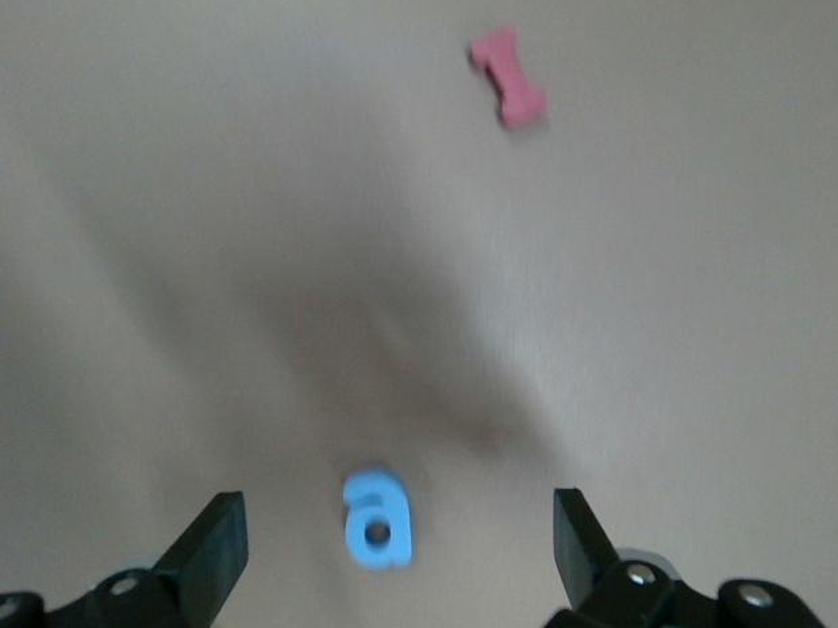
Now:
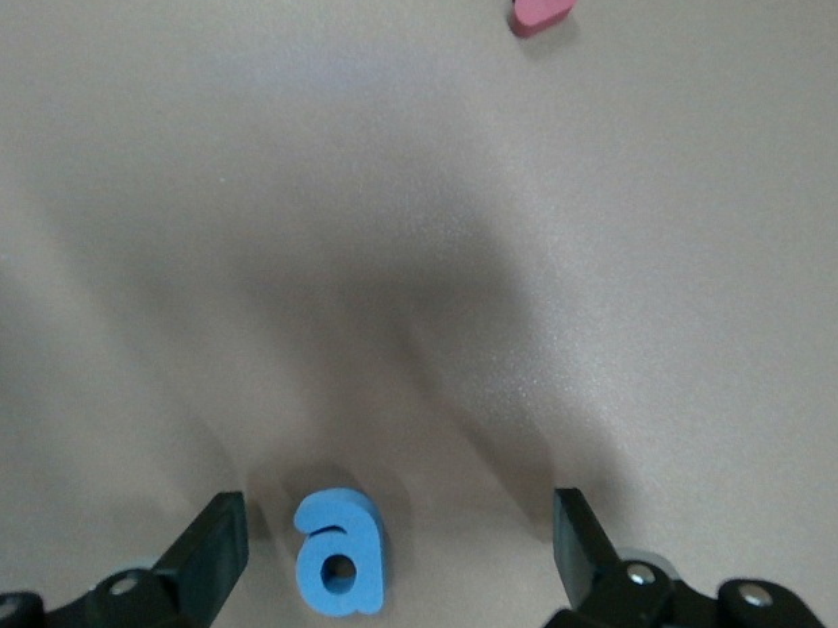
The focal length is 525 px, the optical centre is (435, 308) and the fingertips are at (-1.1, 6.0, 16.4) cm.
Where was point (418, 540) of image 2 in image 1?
[437, 507]
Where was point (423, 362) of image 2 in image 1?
[410, 368]
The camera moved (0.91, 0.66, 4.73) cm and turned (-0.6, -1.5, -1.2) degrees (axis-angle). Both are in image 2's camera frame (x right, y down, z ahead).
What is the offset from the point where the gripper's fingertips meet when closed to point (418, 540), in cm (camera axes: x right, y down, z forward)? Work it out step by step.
In image 1: (437, 507)
Lens distortion: small
Corrected for the turn = (437, 507) rotated by (0.6, 1.5, 1.2) degrees = (447, 501)
Parallax in y = 501 - 540 = -39 px
Pixels from centre = 501 - 308 = 193 px
Depth = (focal length · move down - pixels from centre · move ahead) / parallax = (525 · 0.66 - 193 · 4.73) / (-39) = (346.5 - 912.89) / (-39) = -566.39 / (-39) = 14.5 cm
Right of the camera = (x - centre x) · depth / focal length = (418 - 435) · 14.5 / 525 = -0.5 cm
Down from the camera = (y - centre y) · depth / focal length = (540 - 308) · 14.5 / 525 = 6.4 cm
Offset = (right, down, depth) - fingertips = (-0.5, 6.4, 14.5) - (-1.1, 6.0, 16.4) = (0.6, 0.4, -1.9) cm
Between the fingers? yes
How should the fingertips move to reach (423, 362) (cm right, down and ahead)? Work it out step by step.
In image 1: (410, 368)
Lens distortion: small
Corrected for the turn = (410, 368) rotated by (0.6, 1.5, 1.2) degrees = (423, 362)
Parallax in x = 423 - 423 = 0 px, too small to triangulate
Depth ≈ 14.8 cm
Right of the camera = (x - centre x) · depth / focal length = (423 - 435) · 14.8 / 525 = -0.3 cm
Down from the camera = (y - centre y) · depth / focal length = (362 - 308) · 14.8 / 525 = 1.5 cm
Offset = (right, down, depth) - fingertips = (-0.3, 1.5, 14.8) - (-1.1, 6.0, 16.4) = (0.8, -4.5, -1.6) cm
Between the fingers? no
